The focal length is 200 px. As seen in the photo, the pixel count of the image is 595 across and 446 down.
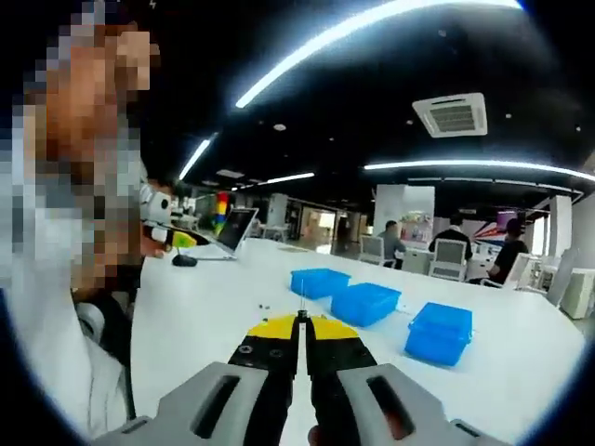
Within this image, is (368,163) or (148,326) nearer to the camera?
(148,326)

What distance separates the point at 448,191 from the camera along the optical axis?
13.879 ft

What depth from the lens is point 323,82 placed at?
74.73 inches

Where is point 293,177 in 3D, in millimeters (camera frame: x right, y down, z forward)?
(-215, -1218, 5062)

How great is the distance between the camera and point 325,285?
1.754ft

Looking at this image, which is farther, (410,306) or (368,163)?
(368,163)

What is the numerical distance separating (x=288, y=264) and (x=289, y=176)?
439.4cm

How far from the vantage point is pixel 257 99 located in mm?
2402

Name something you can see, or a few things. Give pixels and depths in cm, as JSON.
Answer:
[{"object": "laptop", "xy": [232, 230], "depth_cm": 97.6}]

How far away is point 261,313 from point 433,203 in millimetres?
4020

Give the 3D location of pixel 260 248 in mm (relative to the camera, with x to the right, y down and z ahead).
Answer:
(-282, 167, 1339)

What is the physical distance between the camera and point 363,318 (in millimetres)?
366

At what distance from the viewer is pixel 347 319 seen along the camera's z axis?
39.4 centimetres

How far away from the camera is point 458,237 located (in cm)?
190.7

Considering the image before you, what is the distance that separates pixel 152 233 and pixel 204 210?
5639mm

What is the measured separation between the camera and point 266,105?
253.5cm

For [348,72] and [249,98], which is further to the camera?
[249,98]

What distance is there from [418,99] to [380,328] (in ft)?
7.59
